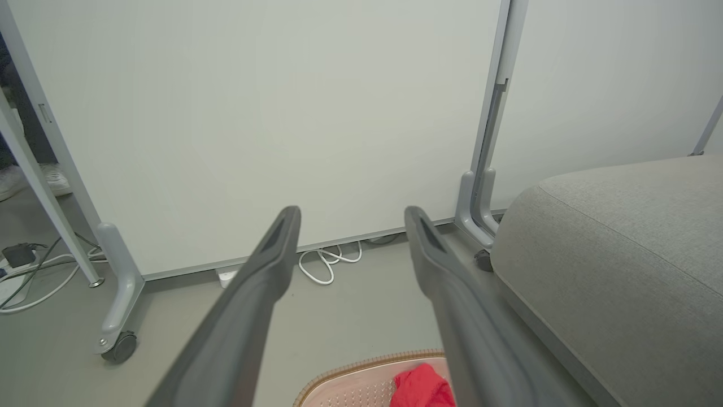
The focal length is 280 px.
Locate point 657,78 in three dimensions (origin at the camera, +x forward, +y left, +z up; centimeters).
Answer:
(88.1, -100.9, 39.4)

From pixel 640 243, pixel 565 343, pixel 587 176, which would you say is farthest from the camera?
pixel 587 176

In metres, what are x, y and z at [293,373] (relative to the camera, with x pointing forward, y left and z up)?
(0.556, 0.140, -0.368)

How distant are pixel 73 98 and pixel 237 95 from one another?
299 millimetres

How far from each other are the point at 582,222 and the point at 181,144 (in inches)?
30.83

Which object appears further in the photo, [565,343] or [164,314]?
[164,314]

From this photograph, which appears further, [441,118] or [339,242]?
[339,242]

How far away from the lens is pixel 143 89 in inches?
20.52

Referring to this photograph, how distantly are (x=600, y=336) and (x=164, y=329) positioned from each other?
88.0 cm

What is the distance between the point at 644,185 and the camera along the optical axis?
47.9 centimetres

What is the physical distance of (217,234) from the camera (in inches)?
27.64

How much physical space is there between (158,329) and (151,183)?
0.353 m

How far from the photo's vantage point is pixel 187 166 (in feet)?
1.994

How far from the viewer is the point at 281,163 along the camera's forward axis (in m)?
0.666

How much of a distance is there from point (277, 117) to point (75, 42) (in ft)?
1.223

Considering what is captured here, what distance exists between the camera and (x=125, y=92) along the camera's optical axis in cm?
51.5

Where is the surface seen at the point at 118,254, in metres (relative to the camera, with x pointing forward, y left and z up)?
(0.639, 0.582, -0.143)

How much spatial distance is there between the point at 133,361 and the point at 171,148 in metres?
0.473

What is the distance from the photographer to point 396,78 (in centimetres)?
65.3

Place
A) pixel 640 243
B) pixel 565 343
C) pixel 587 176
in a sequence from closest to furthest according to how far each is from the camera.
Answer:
pixel 640 243, pixel 565 343, pixel 587 176

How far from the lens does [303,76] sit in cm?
59.4

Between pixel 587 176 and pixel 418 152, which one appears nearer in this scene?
pixel 587 176

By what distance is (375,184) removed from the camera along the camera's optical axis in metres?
0.768
